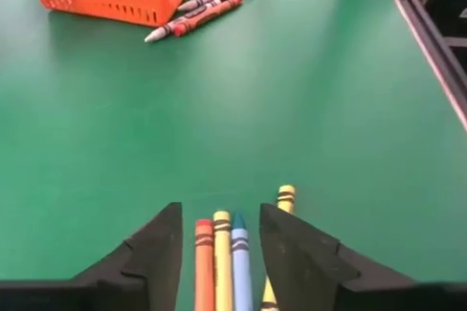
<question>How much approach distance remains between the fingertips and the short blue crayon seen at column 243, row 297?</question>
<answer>The axial distance from the jaws to the short blue crayon seen at column 243, row 297 is 1.4 cm.</answer>
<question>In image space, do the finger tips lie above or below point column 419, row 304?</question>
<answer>The finger tips appear above point column 419, row 304 in the photo.</answer>
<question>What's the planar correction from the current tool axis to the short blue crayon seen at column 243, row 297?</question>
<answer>The planar move that aligns the end effector with the short blue crayon seen at column 243, row 297 is 1.2 cm to the right and 5.0 cm down.</answer>
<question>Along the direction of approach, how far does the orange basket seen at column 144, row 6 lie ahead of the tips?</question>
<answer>The along-axis distance from the fingertips to the orange basket seen at column 144, row 6 works out to 20.0 cm.</answer>
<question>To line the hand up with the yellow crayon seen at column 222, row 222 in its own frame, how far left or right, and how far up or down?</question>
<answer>The sideways and vertical offset from the gripper's axis to the yellow crayon seen at column 222, row 222 is 0.4 cm to the right and 2.9 cm down.</answer>
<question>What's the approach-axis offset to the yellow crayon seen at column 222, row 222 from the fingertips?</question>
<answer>The approach-axis offset between the TCP and the yellow crayon seen at column 222, row 222 is 4.5 cm.</answer>
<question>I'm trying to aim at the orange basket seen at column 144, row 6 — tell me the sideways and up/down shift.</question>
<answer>To center the orange basket seen at column 144, row 6 on the tool axis, the gripper moves 5.4 cm to the left and 9.1 cm up.</answer>
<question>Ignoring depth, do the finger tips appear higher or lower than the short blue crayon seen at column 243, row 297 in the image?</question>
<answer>The finger tips are higher in the image.</answer>
